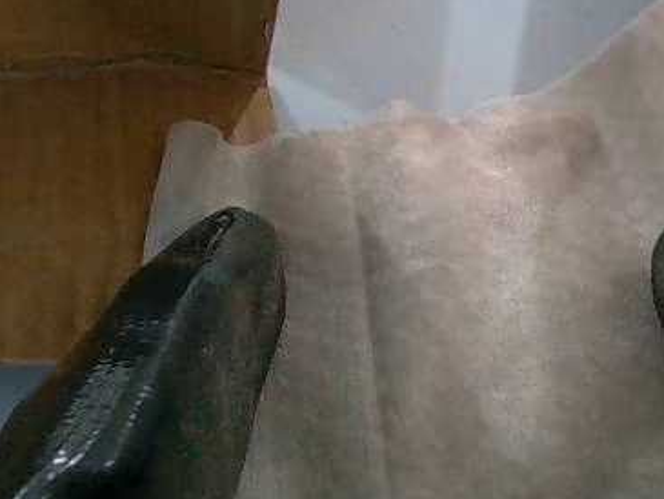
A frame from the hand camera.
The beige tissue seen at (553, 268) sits 104 mm from the camera.
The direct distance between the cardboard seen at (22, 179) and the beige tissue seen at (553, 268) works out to 82 mm.
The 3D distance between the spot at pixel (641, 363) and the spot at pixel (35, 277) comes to 89 mm.
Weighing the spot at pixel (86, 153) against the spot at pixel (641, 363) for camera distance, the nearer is the spot at pixel (641, 363).
